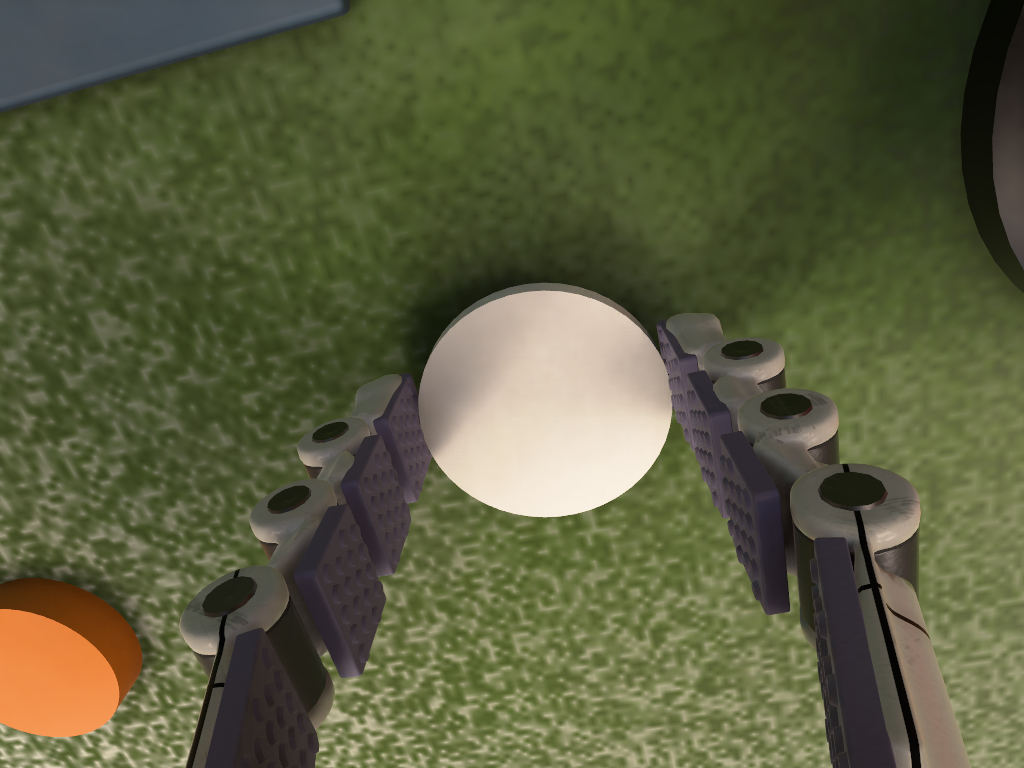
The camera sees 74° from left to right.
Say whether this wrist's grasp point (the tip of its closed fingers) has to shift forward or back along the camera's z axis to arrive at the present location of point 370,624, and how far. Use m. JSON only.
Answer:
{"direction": "back", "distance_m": 0.035}

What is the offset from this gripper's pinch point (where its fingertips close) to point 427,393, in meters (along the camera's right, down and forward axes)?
(-0.026, -0.006, 0.012)

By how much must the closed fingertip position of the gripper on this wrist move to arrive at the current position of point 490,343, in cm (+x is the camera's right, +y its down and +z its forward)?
(-1.1, -1.8, 0.6)

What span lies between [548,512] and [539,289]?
0.059 m

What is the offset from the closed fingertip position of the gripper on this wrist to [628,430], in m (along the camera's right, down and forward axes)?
(0.022, 0.003, 0.014)

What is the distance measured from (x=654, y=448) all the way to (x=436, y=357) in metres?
0.057

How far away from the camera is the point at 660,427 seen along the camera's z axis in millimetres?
162

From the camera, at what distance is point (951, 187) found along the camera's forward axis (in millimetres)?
159

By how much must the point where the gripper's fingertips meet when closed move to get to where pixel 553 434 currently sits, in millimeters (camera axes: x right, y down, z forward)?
(4, 4, 15)

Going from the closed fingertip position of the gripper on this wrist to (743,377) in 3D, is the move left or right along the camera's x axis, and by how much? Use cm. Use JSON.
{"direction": "right", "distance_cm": 3.6}

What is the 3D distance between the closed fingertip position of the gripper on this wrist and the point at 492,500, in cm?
3.4

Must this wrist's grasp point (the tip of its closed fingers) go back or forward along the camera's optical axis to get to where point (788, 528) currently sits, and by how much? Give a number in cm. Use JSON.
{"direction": "back", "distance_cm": 4.7}

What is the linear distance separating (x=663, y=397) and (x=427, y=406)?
5.6 centimetres

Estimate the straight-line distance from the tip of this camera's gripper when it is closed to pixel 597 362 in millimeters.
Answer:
20

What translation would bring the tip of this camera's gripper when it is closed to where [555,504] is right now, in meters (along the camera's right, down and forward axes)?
(0.005, 0.022, 0.023)

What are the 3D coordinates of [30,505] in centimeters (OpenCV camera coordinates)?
(-14.7, 3.7, 20.8)

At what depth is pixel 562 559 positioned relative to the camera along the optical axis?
20.8 centimetres

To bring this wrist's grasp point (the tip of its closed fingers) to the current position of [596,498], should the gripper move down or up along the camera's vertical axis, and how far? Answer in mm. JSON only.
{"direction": "down", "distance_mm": 20}

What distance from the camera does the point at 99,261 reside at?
17.5cm

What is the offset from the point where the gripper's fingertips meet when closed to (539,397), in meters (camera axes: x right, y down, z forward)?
(0.000, -0.005, 0.011)
